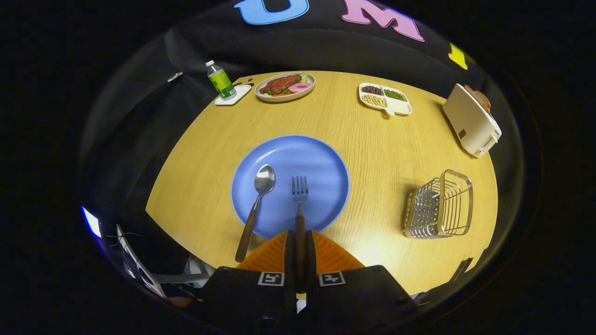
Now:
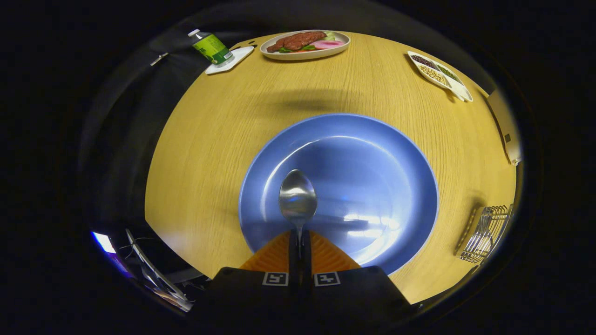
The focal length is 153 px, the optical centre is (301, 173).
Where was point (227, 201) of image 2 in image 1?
[223, 186]
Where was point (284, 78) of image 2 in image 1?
[267, 115]
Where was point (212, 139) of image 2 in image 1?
[218, 151]
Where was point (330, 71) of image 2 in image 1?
[296, 110]
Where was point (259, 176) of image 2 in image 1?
[245, 168]
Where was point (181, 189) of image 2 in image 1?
[189, 182]
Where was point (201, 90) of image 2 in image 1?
[210, 118]
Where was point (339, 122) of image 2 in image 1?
[290, 140]
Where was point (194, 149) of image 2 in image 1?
[204, 156]
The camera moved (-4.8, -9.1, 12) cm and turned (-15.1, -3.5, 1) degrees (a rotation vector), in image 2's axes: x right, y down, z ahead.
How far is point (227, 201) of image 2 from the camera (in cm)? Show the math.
Same point in image 1: (223, 186)
Lens distortion: too large to triangulate
Estimated depth ≈ 19.6 cm
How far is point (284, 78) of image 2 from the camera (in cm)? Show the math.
Same point in image 1: (267, 115)
Lens distortion: too large to triangulate
Estimated depth ≈ 22.1 cm
